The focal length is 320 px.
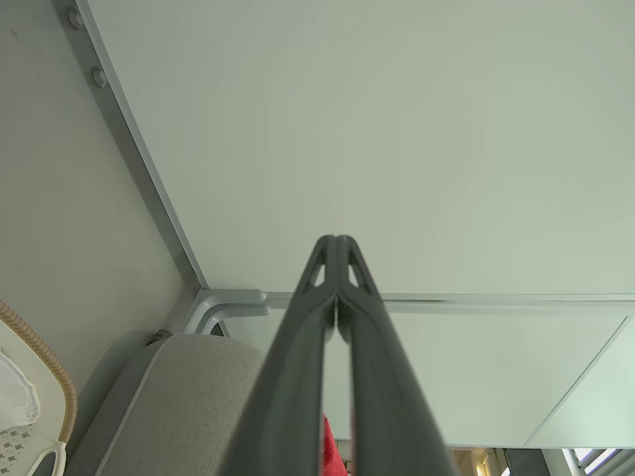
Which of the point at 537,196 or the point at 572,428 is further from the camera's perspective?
the point at 572,428

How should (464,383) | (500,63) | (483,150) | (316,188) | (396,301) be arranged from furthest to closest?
1. (464,383)
2. (396,301)
3. (316,188)
4. (483,150)
5. (500,63)

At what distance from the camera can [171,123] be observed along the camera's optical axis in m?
0.636

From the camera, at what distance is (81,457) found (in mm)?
550

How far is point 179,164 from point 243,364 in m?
0.443

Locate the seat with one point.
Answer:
[186,390]

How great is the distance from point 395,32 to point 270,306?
2.261 feet

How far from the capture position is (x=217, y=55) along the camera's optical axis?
0.563m

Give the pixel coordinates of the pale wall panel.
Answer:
(432, 133)

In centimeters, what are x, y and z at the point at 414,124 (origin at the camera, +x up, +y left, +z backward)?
(20.6, -17.7, -58.6)

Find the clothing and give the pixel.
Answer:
(329, 449)

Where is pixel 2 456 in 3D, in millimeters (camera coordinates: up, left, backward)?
(-274, 396, -373)

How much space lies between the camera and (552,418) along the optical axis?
3.429 feet

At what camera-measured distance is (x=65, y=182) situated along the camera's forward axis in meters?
0.590

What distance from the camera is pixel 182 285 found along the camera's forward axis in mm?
939

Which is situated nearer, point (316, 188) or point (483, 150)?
point (483, 150)

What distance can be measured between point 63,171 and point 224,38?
14.80 inches

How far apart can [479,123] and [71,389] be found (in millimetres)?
743

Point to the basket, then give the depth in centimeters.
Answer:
(2,311), 32.3 centimeters

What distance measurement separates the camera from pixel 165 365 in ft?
2.208

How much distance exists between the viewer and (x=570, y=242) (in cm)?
67.5
